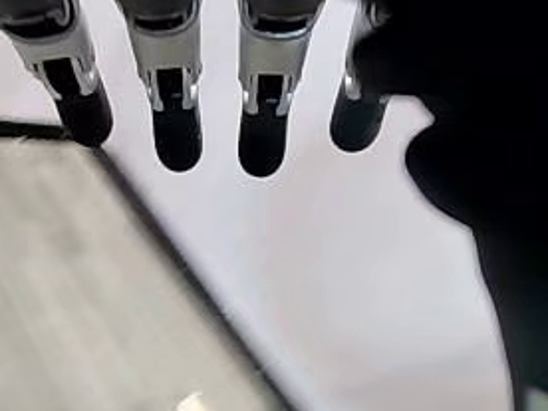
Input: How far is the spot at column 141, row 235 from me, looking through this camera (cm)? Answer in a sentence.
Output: The depth of the spot at column 141, row 235 is 100.6 centimetres.
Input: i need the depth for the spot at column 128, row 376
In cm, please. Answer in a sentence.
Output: The spot at column 128, row 376 appears at a camera distance of 78.5 centimetres.
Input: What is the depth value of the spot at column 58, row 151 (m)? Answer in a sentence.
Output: The spot at column 58, row 151 has a depth from the camera of 1.060 metres.
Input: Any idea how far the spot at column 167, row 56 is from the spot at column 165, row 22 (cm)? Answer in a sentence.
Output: The 3D distance between the spot at column 167, row 56 and the spot at column 165, row 22 comes to 1.5 centimetres.
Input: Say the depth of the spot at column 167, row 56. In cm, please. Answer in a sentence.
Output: The z-distance from the camera to the spot at column 167, row 56 is 15.3 centimetres.
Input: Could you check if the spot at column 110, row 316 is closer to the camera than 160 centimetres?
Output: yes
